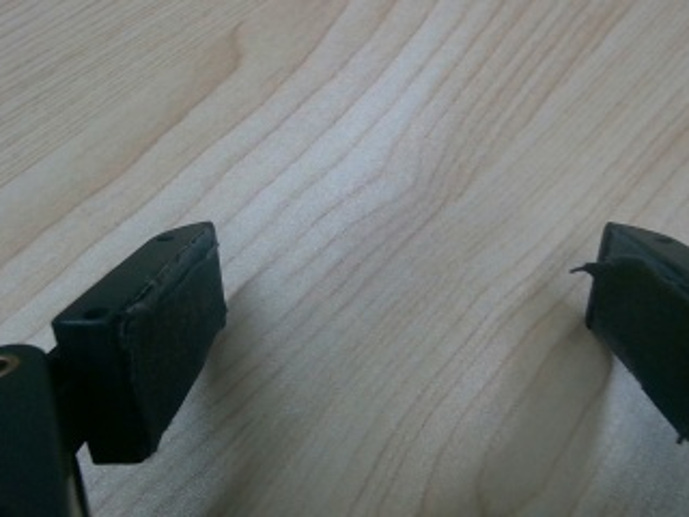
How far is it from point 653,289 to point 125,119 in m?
0.13

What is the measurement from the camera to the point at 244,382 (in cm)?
9.7

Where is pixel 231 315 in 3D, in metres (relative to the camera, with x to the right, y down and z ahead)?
(-0.025, 0.012, 0.104)

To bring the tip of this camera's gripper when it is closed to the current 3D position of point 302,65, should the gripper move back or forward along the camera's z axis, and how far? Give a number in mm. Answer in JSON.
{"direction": "forward", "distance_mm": 25}

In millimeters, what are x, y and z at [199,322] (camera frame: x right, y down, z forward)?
(-25, 11, 82)

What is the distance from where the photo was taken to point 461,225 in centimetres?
11.1

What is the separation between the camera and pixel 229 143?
124 millimetres

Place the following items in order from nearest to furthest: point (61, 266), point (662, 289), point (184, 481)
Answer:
point (662, 289) < point (184, 481) < point (61, 266)

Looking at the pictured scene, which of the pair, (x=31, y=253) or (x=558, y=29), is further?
(x=558, y=29)

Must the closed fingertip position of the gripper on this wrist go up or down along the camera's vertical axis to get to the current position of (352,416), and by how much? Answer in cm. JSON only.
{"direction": "down", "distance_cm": 3.0}

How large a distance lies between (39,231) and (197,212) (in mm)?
37

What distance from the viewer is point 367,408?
9.4cm

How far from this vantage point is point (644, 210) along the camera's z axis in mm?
112

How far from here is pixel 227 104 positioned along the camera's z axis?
0.13m

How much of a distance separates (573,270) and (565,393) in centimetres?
2.8

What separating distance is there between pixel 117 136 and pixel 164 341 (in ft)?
0.26

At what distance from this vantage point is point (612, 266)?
0.08 m

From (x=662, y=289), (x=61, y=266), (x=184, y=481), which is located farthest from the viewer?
(x=61, y=266)

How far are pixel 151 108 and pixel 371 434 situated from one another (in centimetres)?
10.2

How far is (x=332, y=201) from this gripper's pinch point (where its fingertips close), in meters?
0.03

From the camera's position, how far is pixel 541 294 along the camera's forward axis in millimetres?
103

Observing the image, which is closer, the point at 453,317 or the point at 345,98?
the point at 453,317

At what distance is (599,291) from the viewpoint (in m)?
0.09

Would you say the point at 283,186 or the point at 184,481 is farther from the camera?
the point at 283,186

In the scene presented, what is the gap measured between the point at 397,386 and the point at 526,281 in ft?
0.13

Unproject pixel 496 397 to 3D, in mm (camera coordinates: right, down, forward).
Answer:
(31, 28, 94)

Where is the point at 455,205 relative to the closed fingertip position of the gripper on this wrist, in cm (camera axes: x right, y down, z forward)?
(1.1, -1.5, 0.3)
